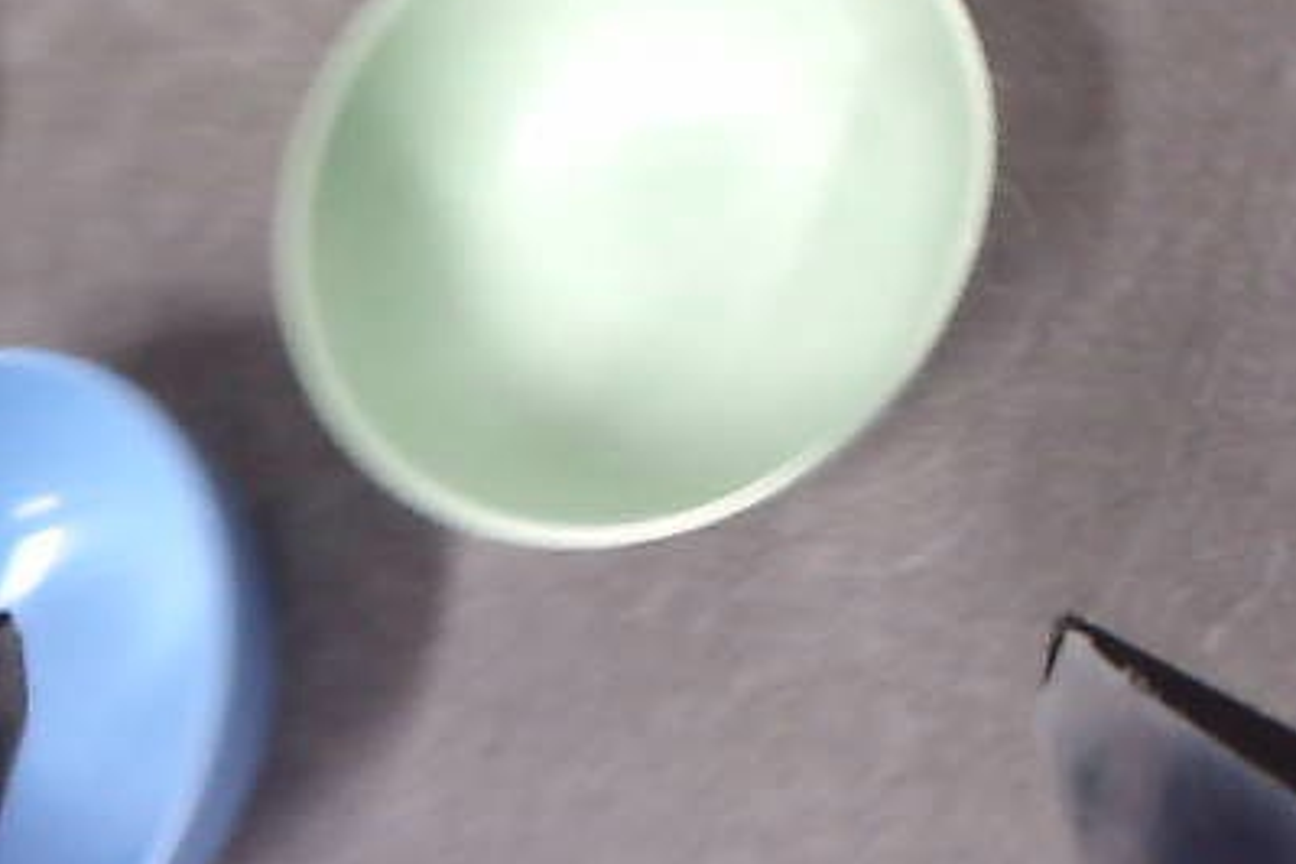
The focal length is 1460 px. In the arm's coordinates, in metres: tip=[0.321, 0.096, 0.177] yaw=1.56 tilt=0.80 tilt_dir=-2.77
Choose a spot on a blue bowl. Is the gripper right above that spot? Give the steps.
Blue bowl: at (21, 485)
Going straight down, the gripper lands at: (841, 792)
Error right in the picture ≈ -0.187 m
Error up in the picture ≈ 0.071 m
Picture right, in the arm's axes = (cos(yaw), sin(yaw)) = (cos(1.56), sin(1.56)) = (0.011, 1.000)
Picture up, in the arm's axes = (-sin(yaw), cos(yaw)) = (-1.000, 0.011)
Move = error right × picture right + error up × picture up = -0.187 × (0.011, 1.000) + 0.071 × (-1.000, 0.011) = (-0.073, -0.186) m
Goal = tip + move = (0.321, 0.096) + (-0.073, -0.186) = (0.248, -0.090) m
Distance to move = √((-0.073)² + (-0.186)²) = 0.200 m
Lined up (within 0.02 m)? 0.200 ≥ 0.02, so no
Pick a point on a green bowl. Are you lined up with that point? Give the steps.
Green bowl: at (635, 196)
Going straight down, the gripper lands at: (841, 792)
Error right in the picture ≈ -0.035 m
Error up in the picture ≈ 0.127 m
Picture right, in the arm's axes = (cos(yaw), sin(yaw)) = (cos(1.56), sin(1.56)) = (0.011, 1.000)
Picture up, in the arm's axes = (-sin(yaw), cos(yaw)) = (-1.000, 0.011)
Move = error right × picture right + error up × picture up = -0.035 × (0.011, 1.000) + 0.127 × (-1.000, 0.011) = (-0.127, -0.034) m
Goal = tip + move = (0.321, 0.096) + (-0.127, -0.034) = (0.194, 0.062) m
Distance to move = √((-0.127)² + (-0.034)²) = 0.131 m
Lined up (within 0.02 m)? 0.131 ≥ 0.02, so no
